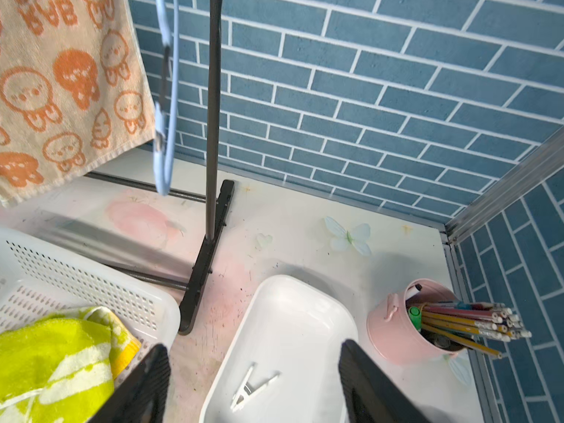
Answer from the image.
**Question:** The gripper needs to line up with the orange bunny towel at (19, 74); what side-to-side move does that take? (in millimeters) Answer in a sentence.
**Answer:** Relative to the jaws, the side-to-side position of the orange bunny towel at (19, 74) is 253 mm to the left.

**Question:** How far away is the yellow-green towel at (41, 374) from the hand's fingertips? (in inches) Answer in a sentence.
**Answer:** The yellow-green towel at (41, 374) lies roughly 15.0 in from the fingertips.

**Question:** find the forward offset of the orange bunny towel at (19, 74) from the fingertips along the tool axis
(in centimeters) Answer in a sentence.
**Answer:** The orange bunny towel at (19, 74) lies ahead of the gripper tips, along the gripper axis, by 24.0 cm.

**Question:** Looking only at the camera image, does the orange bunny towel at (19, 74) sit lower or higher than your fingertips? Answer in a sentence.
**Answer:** The orange bunny towel at (19, 74) is higher in the camera image.

